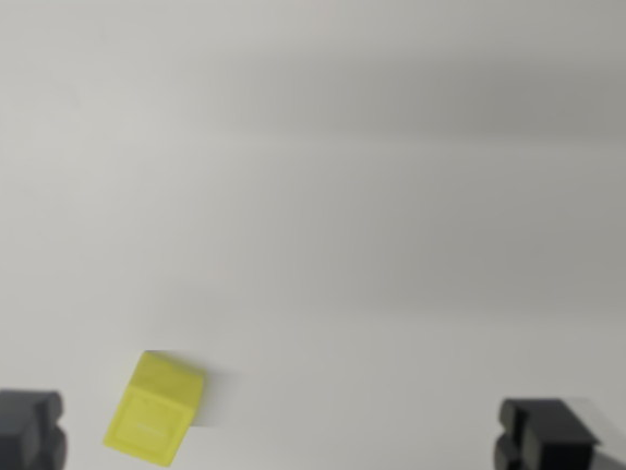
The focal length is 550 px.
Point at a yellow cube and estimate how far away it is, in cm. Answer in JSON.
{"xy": [154, 409], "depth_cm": 41.2}
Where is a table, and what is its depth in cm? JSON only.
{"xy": [287, 163], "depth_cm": 41.1}
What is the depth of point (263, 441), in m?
0.483
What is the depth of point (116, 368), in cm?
45.7
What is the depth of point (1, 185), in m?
0.411
